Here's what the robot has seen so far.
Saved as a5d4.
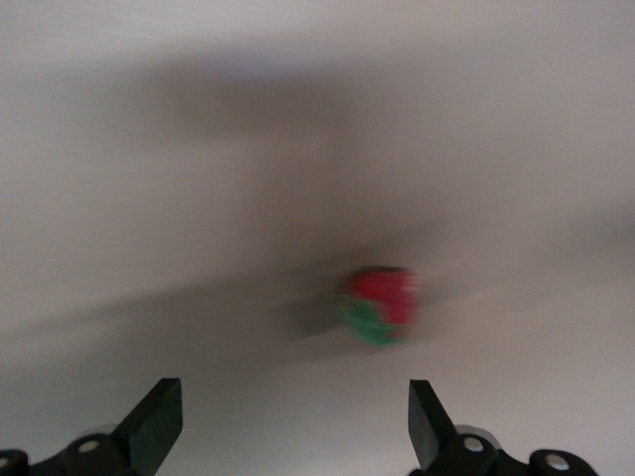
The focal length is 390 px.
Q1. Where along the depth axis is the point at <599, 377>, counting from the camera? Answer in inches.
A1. 9.3in

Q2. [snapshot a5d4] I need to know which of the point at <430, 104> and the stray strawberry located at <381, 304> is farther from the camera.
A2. the stray strawberry located at <381, 304>

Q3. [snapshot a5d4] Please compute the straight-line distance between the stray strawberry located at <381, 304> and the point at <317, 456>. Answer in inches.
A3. 4.4in

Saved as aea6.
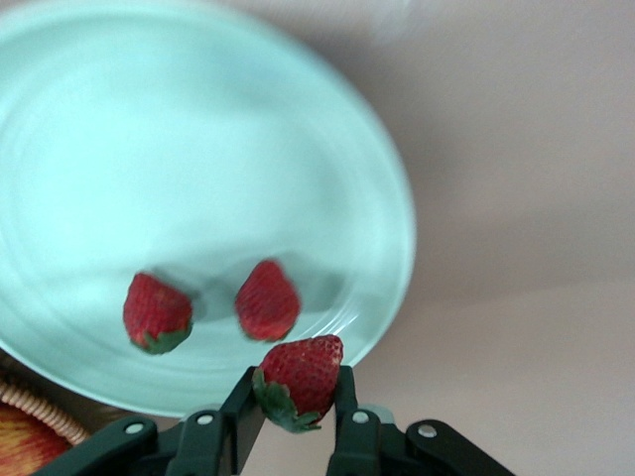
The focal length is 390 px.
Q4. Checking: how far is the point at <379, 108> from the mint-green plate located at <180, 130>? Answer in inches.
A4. 3.3in

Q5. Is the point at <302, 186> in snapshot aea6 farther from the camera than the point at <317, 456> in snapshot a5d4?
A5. no

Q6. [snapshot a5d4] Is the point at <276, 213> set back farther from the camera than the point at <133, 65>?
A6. yes

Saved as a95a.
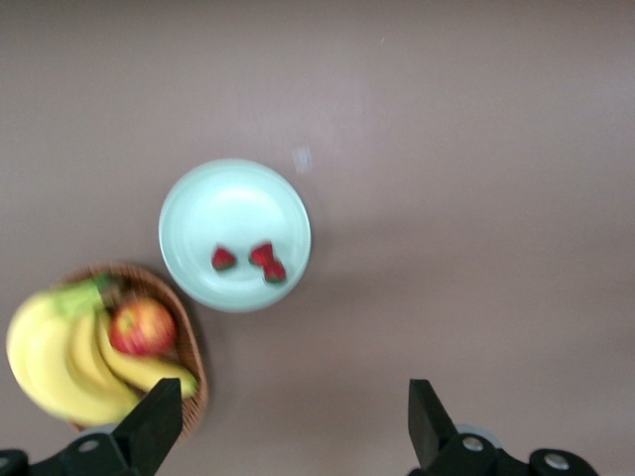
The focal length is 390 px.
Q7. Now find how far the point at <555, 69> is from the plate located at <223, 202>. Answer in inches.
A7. 19.1in

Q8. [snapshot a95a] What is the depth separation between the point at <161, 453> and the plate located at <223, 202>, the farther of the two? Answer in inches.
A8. 15.2in

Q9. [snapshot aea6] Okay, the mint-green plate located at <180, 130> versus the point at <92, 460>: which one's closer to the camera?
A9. the point at <92, 460>

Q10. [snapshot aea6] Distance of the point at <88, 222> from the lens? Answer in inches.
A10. 6.8in

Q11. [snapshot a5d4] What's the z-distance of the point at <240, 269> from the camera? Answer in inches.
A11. 6.4in

